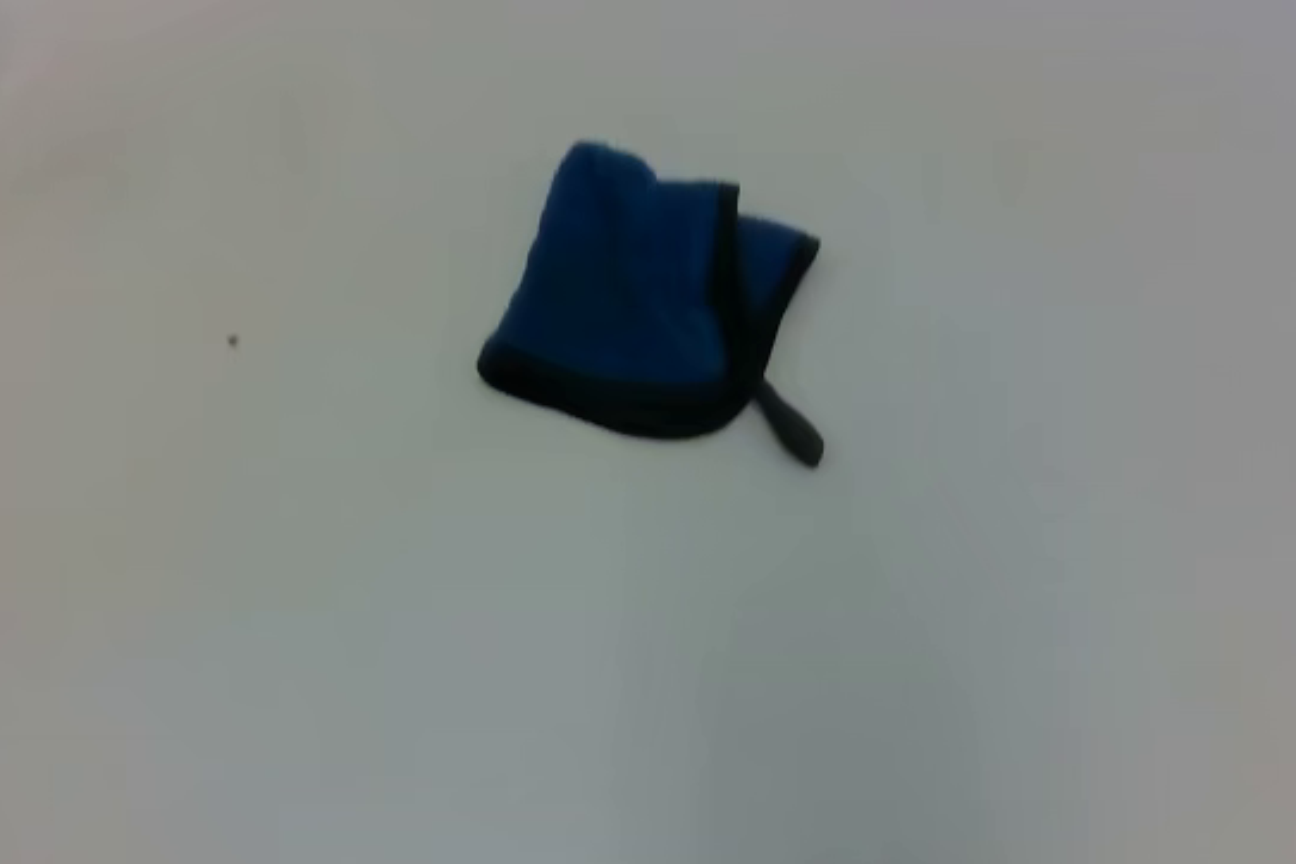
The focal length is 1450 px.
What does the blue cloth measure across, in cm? approx. 10.4 centimeters
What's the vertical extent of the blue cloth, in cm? approx. 1.8 centimeters
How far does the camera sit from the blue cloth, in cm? approx. 57.0 centimeters
